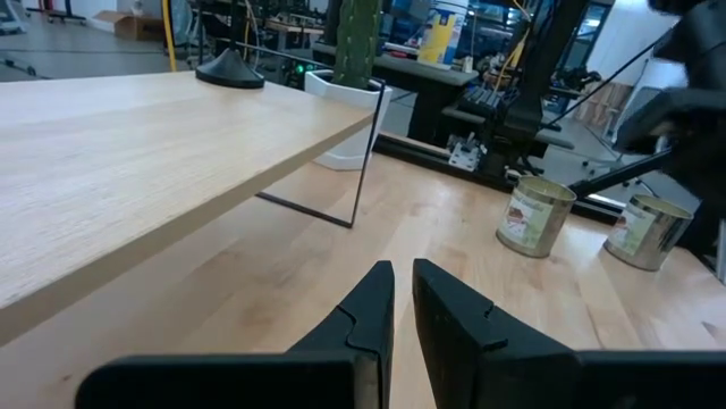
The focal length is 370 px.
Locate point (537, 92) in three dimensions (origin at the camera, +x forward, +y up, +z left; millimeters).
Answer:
(621, 197, -292)

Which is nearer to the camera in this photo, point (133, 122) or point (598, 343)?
point (133, 122)

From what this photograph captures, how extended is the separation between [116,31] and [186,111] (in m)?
5.94

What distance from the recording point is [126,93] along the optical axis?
27.4 centimetres

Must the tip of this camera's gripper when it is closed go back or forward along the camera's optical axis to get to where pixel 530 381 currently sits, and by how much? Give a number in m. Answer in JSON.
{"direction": "back", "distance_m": 0.066}

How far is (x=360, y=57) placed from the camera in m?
0.58

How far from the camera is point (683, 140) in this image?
248 mm

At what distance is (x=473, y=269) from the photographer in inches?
17.04

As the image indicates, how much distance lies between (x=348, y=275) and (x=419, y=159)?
1.375ft

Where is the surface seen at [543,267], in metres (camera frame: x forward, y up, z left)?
(0.474, -0.076, -0.231)

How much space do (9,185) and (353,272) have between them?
0.926ft

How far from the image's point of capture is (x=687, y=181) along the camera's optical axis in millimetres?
253

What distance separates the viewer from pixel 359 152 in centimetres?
62.4

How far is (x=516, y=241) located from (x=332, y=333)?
0.48 metres

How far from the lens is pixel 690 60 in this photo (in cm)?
28.8

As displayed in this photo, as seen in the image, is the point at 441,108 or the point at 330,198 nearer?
the point at 330,198

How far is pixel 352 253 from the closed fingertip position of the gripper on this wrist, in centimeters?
30.3

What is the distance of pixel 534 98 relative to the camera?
0.63m

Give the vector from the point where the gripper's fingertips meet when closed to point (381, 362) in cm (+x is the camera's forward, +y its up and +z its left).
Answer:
(-4.8, -0.7, 0.7)

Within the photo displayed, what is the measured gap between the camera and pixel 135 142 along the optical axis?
20.0 centimetres

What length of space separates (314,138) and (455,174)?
0.50 metres

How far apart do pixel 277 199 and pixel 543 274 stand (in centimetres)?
35.4

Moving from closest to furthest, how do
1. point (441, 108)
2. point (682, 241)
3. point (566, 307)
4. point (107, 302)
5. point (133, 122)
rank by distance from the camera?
point (133, 122) < point (107, 302) < point (566, 307) < point (682, 241) < point (441, 108)

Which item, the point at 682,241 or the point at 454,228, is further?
the point at 682,241

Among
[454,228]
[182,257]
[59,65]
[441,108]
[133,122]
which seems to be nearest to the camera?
[133,122]

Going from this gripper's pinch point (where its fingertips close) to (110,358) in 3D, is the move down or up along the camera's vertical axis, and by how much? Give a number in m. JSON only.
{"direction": "down", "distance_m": 0.081}

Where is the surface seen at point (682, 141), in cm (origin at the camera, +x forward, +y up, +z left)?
(24.9, 4.6, -21.7)
